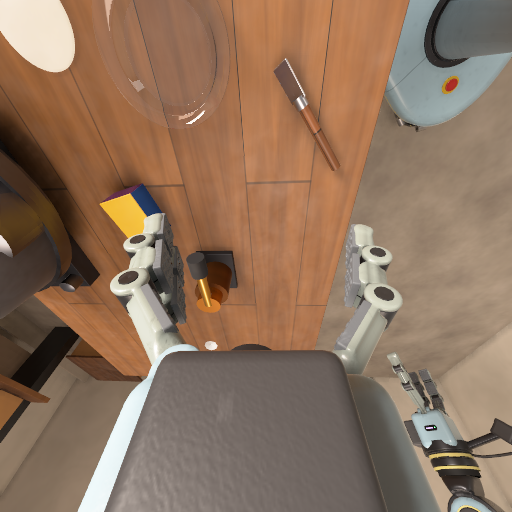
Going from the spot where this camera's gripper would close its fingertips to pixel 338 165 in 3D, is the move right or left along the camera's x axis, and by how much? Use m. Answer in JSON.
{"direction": "right", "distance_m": 0.136}

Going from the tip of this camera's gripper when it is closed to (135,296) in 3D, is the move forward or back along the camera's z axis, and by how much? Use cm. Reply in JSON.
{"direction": "back", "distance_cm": 6.5}

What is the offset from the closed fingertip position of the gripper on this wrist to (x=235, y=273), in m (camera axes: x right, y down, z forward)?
(-0.056, 0.057, 0.389)

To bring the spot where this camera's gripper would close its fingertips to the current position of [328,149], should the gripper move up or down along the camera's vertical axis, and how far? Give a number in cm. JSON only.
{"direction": "up", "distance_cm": 15.9}

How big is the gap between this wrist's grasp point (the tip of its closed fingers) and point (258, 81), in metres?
0.282

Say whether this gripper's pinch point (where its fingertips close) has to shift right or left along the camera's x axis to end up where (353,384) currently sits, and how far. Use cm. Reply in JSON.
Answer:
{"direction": "right", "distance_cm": 2.0}

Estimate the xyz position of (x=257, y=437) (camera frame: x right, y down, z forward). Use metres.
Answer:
(0.000, 0.023, 0.027)

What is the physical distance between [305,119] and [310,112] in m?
0.011

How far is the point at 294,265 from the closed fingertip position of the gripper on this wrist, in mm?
389

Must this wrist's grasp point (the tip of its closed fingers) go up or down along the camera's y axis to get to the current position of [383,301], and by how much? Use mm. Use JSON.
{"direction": "down", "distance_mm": 31}

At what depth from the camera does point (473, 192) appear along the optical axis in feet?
3.872

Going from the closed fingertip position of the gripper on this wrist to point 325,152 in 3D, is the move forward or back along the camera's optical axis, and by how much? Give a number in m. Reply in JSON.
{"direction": "forward", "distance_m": 0.194}

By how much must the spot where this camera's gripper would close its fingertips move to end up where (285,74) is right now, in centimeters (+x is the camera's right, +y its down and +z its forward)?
(3.7, -23.2, 13.6)

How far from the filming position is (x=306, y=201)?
16.21 inches

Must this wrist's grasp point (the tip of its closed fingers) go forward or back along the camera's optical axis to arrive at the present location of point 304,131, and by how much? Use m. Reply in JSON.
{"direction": "forward", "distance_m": 0.190}

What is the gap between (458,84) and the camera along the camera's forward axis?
696 millimetres

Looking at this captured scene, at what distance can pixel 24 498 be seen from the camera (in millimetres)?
2130

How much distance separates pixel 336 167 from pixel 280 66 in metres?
0.164

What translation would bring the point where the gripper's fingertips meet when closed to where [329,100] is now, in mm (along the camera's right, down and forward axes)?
(106, -217, 163)
